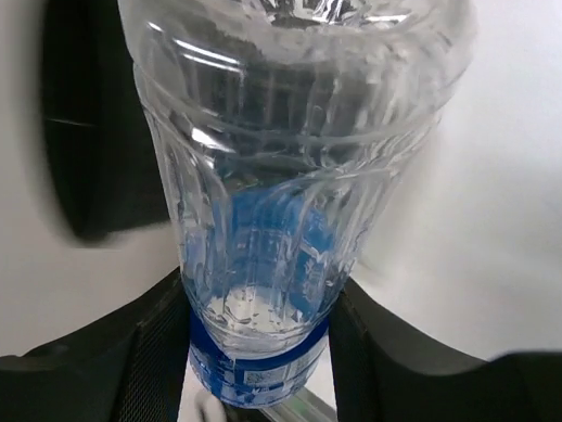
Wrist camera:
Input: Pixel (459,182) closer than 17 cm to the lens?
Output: No
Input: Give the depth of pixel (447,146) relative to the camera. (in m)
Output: About 0.369 m
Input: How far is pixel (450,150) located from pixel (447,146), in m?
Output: About 0.004 m
